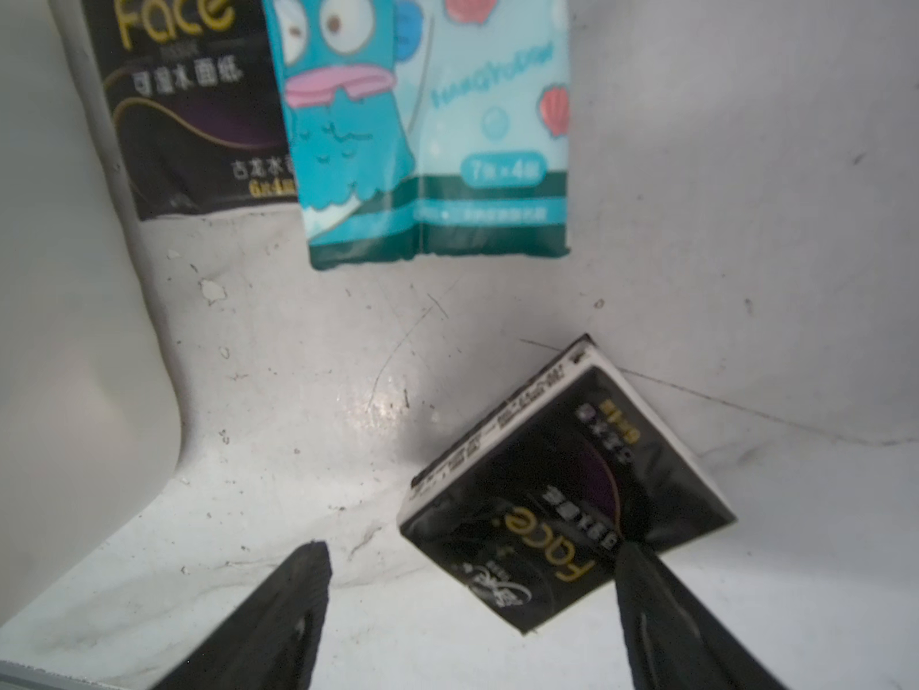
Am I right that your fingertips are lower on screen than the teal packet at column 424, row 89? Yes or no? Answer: yes
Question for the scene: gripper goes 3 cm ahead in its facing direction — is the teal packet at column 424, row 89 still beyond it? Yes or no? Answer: no
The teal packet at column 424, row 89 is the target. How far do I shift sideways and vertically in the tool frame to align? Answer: 0.9 cm to the left; 9.4 cm up
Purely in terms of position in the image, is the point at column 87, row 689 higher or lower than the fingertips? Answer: lower
